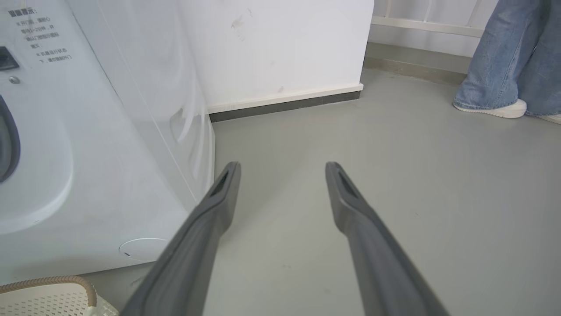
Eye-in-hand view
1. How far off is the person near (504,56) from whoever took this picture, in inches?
Around 31.1 inches.
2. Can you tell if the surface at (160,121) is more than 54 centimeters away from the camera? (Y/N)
N
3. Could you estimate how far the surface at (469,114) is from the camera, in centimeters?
The surface at (469,114) sits about 90.3 centimeters away.
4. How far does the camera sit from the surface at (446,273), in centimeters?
46.6 centimeters, roughly.
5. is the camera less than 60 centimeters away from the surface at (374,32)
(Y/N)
N
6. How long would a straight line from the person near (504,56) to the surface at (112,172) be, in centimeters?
About 127.0 centimeters.
